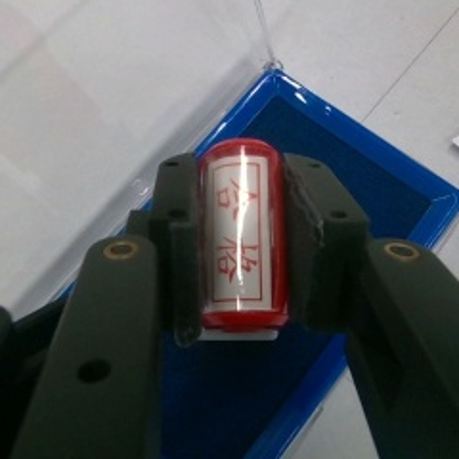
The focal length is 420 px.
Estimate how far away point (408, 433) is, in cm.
6.2
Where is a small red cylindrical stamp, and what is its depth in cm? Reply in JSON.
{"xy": [240, 165], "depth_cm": 10.7}
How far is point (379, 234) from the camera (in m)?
0.14
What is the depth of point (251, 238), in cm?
10.2
